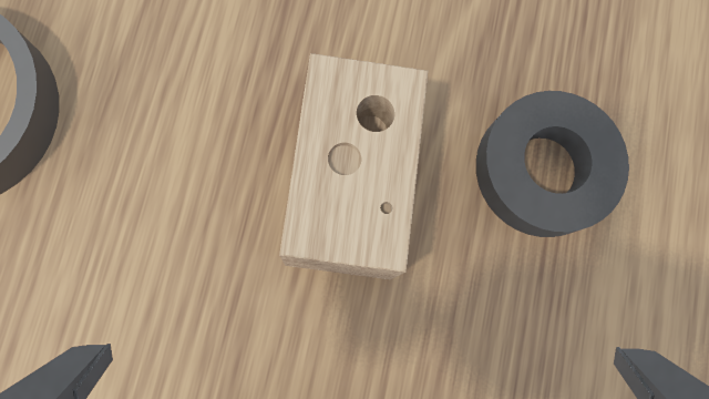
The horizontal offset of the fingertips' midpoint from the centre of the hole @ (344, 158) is 69 mm.
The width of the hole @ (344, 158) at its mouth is 13 mm.
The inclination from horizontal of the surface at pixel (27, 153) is 90 deg.
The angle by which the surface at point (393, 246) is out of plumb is 90 deg.
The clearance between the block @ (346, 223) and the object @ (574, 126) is 35 mm.
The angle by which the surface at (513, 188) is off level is 0 deg.
